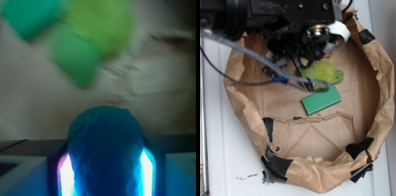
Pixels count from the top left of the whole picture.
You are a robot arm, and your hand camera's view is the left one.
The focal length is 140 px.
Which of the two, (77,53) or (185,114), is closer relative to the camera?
(77,53)

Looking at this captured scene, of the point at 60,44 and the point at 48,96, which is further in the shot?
the point at 48,96

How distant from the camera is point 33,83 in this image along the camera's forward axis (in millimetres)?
112

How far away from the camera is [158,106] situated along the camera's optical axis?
0.374ft

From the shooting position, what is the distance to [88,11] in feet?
0.230

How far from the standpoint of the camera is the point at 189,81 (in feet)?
0.347

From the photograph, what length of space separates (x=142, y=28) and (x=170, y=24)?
0.073 ft

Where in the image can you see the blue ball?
(105, 147)

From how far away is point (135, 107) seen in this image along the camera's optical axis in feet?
0.382

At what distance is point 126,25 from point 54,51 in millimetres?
45

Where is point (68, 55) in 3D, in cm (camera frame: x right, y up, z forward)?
(-1.8, 2.5, 7.9)

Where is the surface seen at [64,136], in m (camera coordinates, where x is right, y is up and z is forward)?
(-0.031, -0.035, 0.123)

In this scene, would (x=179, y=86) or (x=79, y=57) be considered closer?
(x=79, y=57)

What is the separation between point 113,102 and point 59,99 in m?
0.046

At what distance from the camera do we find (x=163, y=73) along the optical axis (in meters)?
0.108

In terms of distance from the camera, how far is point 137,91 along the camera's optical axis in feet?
0.372

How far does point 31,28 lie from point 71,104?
0.065m

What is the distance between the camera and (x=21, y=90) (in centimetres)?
11.2
